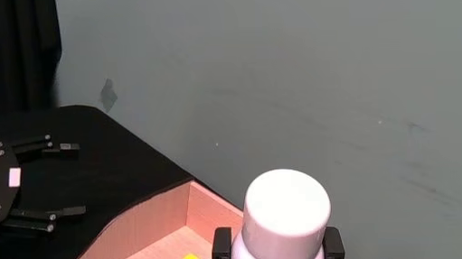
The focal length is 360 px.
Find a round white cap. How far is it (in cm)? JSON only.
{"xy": [287, 205], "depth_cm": 13.6}
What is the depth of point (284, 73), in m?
0.460
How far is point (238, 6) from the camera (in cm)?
48.6
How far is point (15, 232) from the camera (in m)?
0.297
